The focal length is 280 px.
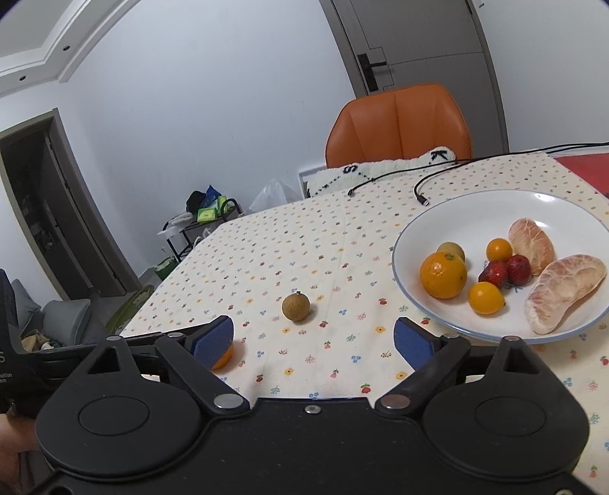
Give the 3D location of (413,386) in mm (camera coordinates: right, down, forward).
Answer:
(25, 33, 62)

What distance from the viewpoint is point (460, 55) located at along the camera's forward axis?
1.159 metres

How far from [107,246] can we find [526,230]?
2910 mm

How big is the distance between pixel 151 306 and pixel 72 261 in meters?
3.333

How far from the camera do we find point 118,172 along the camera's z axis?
6.610 ft

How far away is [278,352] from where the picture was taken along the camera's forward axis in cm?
23.3

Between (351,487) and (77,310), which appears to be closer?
(351,487)

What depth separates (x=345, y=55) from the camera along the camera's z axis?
131.6 centimetres

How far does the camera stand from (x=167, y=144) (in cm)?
181.2

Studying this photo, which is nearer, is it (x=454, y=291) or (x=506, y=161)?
(x=454, y=291)

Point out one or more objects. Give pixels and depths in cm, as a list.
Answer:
- fruit plate (418, 228): 26.1 cm

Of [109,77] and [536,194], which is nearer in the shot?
[536,194]

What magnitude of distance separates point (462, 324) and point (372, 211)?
0.258 meters

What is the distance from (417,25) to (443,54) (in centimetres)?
22.1

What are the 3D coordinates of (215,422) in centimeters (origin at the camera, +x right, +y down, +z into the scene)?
(-2.0, 3.6, 4.9)

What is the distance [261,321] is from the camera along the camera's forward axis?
0.278 metres

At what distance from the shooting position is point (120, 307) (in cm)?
224.7

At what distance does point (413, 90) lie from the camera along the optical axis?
2.442 feet
